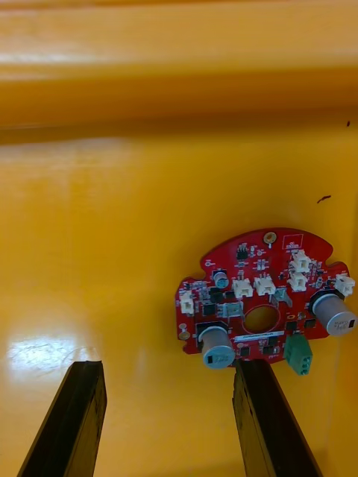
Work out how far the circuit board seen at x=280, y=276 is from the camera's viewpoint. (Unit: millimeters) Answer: About 146 mm
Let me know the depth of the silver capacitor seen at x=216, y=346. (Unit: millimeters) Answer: About 140 mm
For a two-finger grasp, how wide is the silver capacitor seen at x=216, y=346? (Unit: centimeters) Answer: About 1.5 cm
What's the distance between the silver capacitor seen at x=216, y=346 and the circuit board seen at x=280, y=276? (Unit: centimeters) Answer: About 4.7 cm
